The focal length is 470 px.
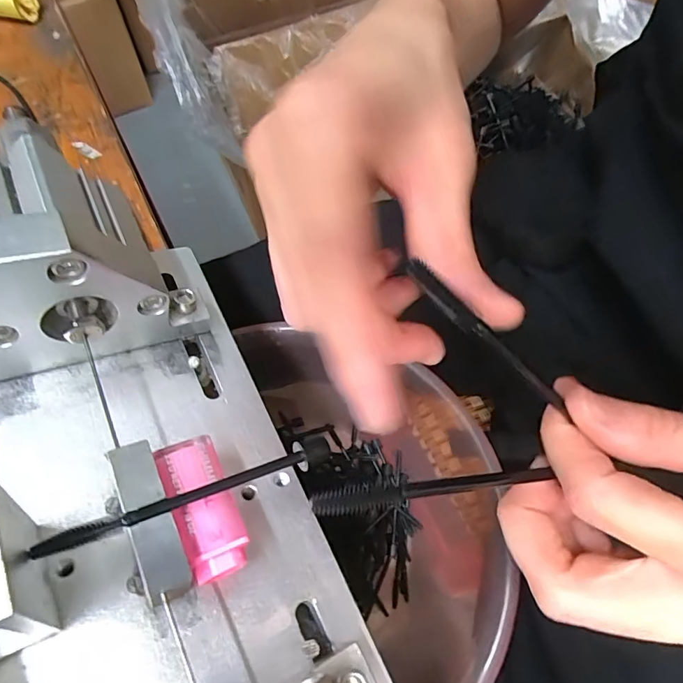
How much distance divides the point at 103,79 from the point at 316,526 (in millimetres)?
1516

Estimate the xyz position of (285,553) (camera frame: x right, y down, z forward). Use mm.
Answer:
(-22, 84, 182)

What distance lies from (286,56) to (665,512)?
86.8 centimetres

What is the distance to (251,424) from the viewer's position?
0.676ft

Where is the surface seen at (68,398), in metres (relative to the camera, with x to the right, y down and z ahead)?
(-0.114, 0.024, 0.188)

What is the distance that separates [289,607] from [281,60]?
2.810ft

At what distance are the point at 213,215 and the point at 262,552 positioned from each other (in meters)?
1.463

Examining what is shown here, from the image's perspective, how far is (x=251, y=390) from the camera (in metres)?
0.216

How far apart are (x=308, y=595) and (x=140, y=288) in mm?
134

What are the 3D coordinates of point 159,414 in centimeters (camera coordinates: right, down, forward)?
(-7.9, 3.2, 19.6)

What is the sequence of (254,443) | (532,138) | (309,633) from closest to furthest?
(309,633) < (254,443) < (532,138)

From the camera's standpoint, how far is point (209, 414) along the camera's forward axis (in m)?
0.202

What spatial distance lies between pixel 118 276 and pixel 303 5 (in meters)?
1.098

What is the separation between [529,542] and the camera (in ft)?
0.470

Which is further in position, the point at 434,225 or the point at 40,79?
the point at 40,79

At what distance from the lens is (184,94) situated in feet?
2.641

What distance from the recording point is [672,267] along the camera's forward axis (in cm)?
23.7

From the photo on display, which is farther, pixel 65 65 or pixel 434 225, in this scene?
pixel 65 65

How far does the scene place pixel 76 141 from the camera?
30.0 cm

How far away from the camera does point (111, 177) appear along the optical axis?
0.950 ft

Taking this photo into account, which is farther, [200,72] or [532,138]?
[532,138]

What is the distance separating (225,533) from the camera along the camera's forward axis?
15.7cm

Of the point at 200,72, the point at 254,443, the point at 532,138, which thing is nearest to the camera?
the point at 254,443
